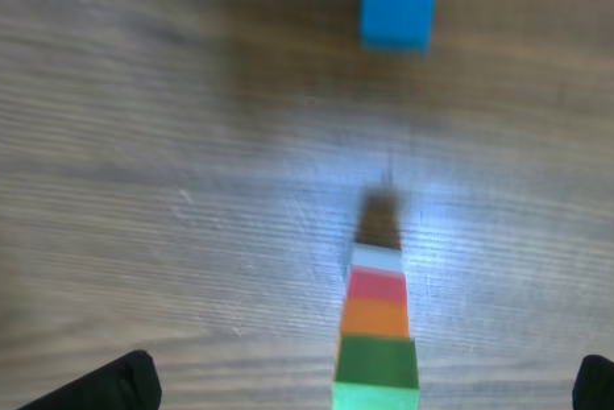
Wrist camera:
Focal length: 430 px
Operator: What's the spacing between the jaw tips and the lone blue cube at (x=395, y=21)?
Robot: 12.7 cm
